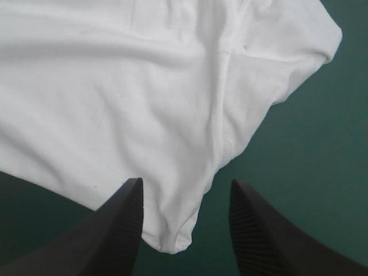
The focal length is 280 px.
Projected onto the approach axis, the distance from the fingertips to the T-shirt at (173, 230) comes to 110 mm.
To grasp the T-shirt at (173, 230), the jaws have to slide left.
